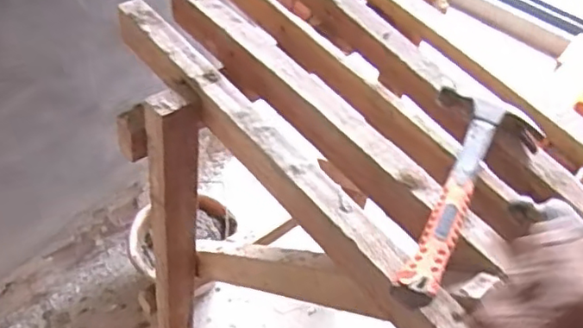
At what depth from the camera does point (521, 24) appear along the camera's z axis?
206.3 centimetres

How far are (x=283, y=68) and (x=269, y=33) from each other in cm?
11.1

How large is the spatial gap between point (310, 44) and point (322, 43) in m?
0.018

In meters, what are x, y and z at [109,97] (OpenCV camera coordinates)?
(-0.348, -0.128, 1.162)

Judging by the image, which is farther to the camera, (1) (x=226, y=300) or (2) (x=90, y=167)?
(1) (x=226, y=300)

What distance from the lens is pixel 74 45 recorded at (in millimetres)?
1014

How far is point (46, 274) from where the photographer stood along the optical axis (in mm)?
1323

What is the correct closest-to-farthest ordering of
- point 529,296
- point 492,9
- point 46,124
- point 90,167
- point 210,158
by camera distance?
point 529,296 < point 46,124 < point 90,167 < point 210,158 < point 492,9

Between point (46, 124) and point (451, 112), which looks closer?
point (451, 112)

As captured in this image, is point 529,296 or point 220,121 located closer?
point 529,296

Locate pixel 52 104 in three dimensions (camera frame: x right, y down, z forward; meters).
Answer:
(-0.423, -0.104, 1.069)

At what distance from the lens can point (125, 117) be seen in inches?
29.78

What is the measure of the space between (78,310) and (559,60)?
1.552 metres

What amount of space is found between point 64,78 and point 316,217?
0.625 m

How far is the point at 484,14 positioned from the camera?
2146mm

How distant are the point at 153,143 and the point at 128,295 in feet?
2.534

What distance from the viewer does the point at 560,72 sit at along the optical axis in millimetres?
1847

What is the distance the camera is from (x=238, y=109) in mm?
710

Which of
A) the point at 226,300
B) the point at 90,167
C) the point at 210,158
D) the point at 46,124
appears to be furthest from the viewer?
the point at 210,158

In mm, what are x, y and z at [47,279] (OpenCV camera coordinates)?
(-544, 257, 1352)

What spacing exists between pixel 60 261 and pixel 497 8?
1635 mm

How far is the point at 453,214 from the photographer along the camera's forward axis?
597mm

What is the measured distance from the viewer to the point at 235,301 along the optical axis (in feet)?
4.727
